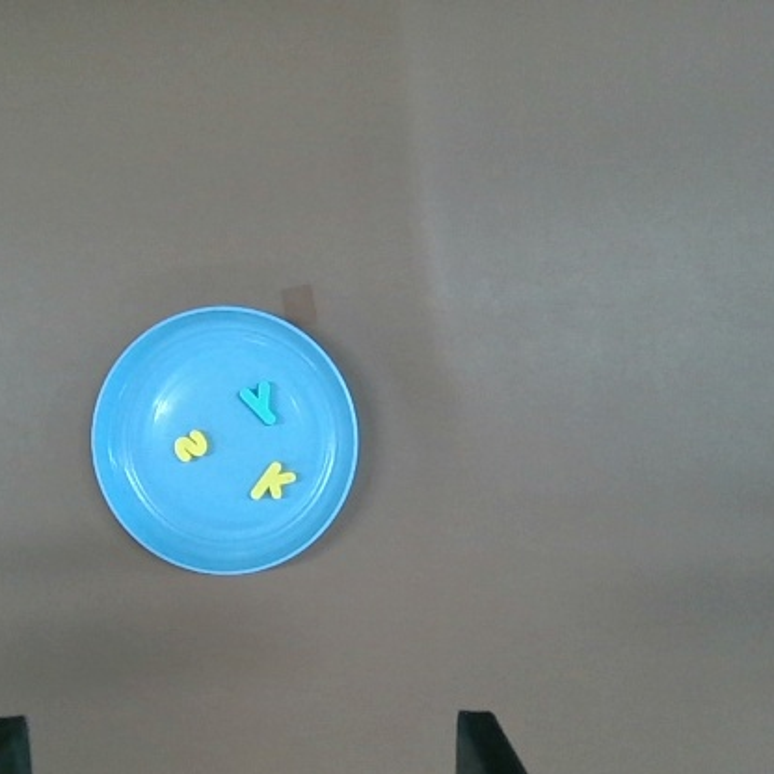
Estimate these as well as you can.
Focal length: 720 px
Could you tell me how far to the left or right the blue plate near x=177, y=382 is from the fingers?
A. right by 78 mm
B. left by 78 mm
B
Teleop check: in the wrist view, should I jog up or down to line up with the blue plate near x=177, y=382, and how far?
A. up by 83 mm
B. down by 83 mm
A
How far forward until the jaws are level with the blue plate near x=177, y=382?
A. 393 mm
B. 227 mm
A
